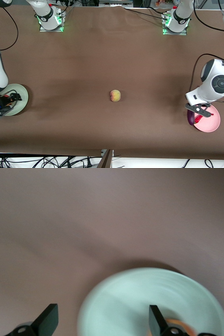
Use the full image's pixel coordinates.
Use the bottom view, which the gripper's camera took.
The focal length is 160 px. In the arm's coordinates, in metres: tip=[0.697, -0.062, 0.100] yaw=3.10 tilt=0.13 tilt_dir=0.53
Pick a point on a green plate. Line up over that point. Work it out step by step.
Green plate: pixel (138, 299)
Spot straight below the gripper: (113, 279)
Gap right in the image ≈ 0.041 m
Gap up in the image ≈ -0.040 m
Image right, in the arm's axes = (cos(yaw), sin(yaw)) = (cos(3.10), sin(3.10)) = (-0.999, 0.042)
Image up, in the arm's axes = (-sin(yaw), cos(yaw)) = (-0.042, -0.999)
Move = gap right × image right + gap up × image up = 0.041 × (-0.999, 0.042) + (-0.040) × (-0.042, -0.999) = (-0.039, 0.042) m
Target = tip + move = (0.697, -0.062) + (-0.039, 0.042) = (0.658, -0.020) m
Distance to move = √((-0.039)² + 0.042²) = 0.057 m
Lined up before moving (within 0.02 m)? 0.057 ≥ 0.02, so no
